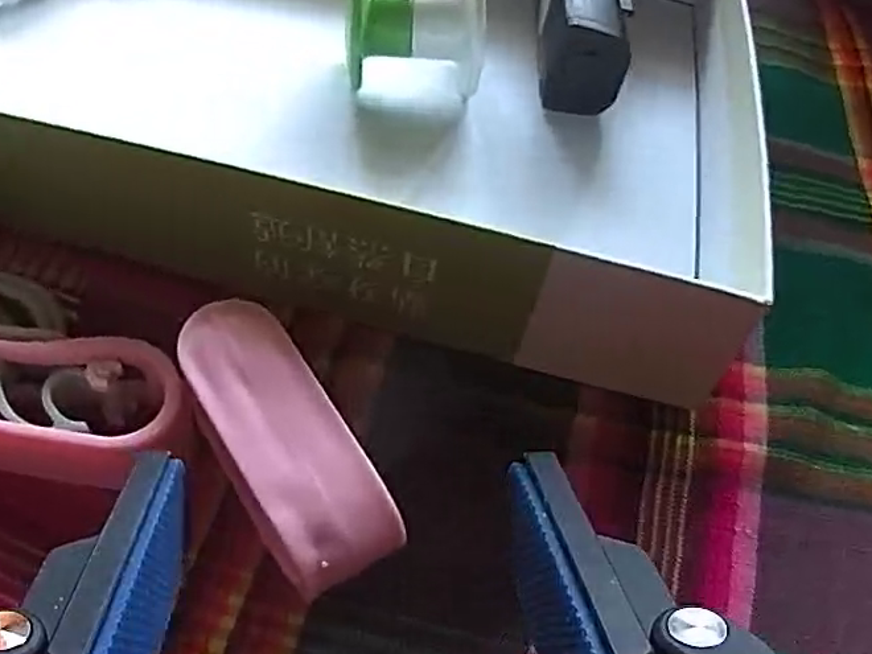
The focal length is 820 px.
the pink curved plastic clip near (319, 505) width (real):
0.019 m
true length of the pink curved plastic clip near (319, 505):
0.048 m
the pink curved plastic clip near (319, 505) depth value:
0.113 m
